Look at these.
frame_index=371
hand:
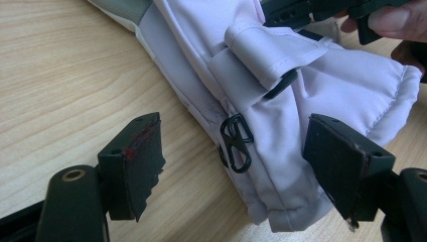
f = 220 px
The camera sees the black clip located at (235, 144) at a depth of 3.6 in.
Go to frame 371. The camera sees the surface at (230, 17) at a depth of 4.2 in.
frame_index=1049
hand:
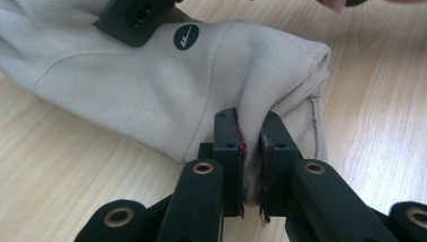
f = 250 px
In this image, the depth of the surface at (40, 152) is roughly 7.2 in.
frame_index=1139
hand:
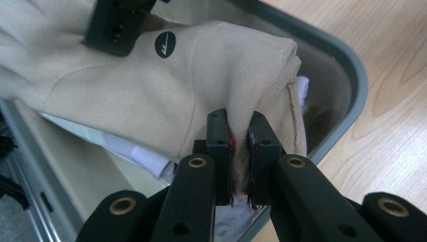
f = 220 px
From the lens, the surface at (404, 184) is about 6.6 in away.
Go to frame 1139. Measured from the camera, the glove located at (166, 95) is 4.6 in away.
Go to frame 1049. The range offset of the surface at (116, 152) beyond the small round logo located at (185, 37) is 1.7 in.
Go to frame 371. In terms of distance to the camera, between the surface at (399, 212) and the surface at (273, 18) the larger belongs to the surface at (273, 18).
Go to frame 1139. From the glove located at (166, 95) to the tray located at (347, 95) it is 4.1 in.
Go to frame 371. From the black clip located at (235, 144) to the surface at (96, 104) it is 3.5 in.
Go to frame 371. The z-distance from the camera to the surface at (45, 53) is 5.4 in.
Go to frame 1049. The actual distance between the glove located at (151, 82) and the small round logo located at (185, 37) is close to 1.2 in.
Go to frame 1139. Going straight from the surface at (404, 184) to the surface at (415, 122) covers 2.1 in.
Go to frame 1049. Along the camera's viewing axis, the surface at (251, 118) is 3.7 in out.
